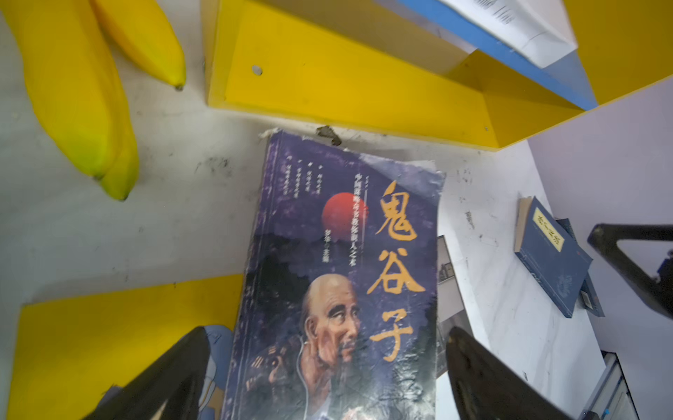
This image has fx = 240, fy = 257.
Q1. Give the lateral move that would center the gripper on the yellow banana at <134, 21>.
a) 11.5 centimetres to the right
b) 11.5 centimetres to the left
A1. b)

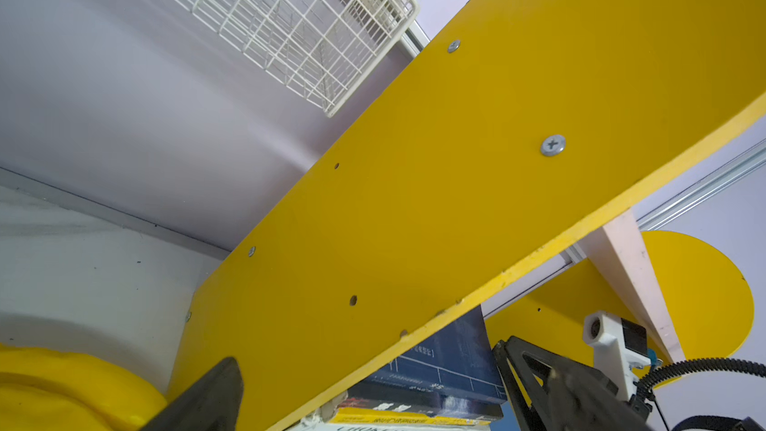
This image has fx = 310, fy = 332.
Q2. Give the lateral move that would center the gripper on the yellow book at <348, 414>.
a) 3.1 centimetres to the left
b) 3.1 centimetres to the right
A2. a)

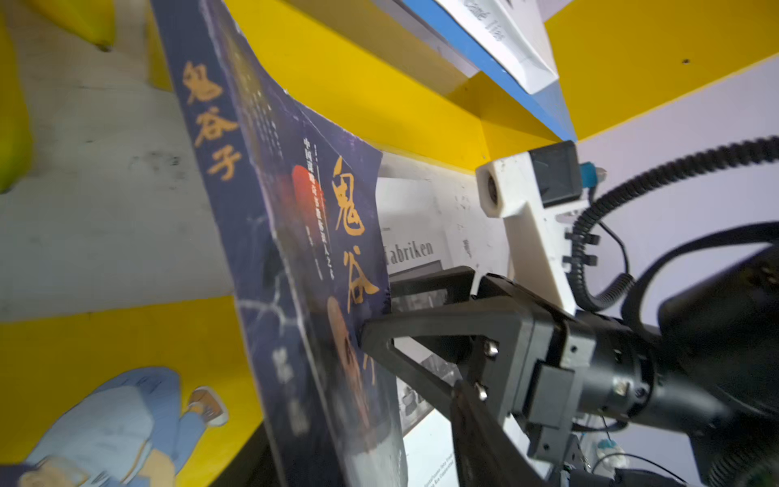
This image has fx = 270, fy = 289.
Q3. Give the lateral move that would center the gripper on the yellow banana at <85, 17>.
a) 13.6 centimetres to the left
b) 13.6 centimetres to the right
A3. a)

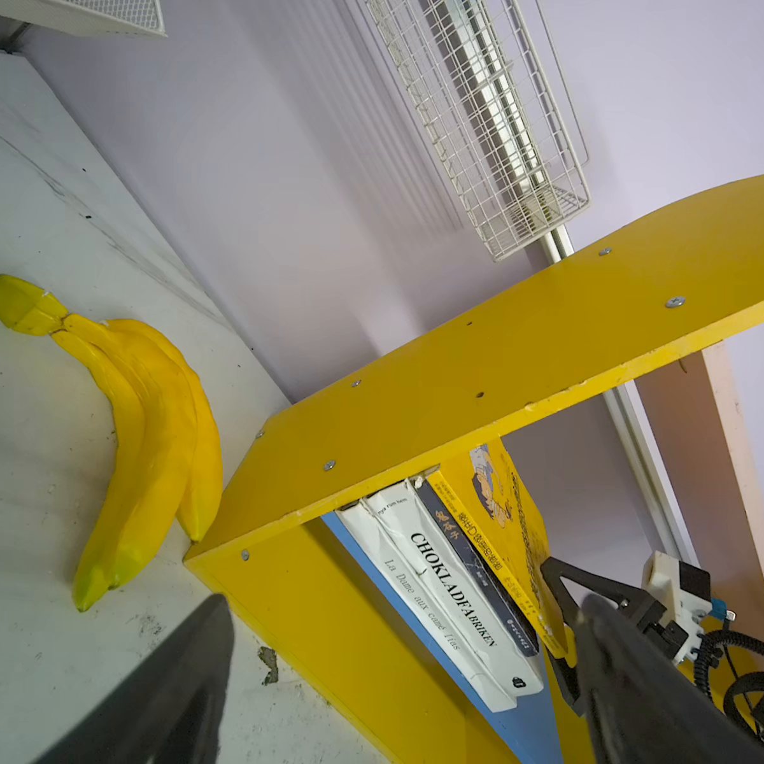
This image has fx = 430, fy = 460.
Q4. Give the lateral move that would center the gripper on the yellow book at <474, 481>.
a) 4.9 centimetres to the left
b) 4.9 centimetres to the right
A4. b)

